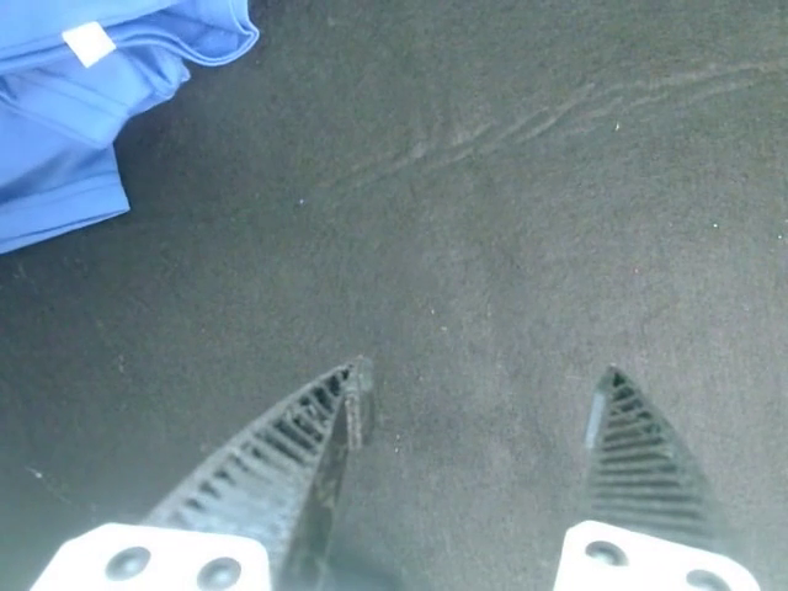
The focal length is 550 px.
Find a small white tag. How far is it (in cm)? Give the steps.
Position in the image: (88, 43)
Edges: (74, 52), (103, 30)
Span in the image = √((103 - 74)² + (52 - 30)²) = 36 px
Physical span ≈ 1.4 cm
Depth = focal length · physical span / span in the image = 550 · 1.4 / 36 = 21.4 cm
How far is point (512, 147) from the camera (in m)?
0.251
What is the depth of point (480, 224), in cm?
25.4
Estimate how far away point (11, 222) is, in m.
0.252
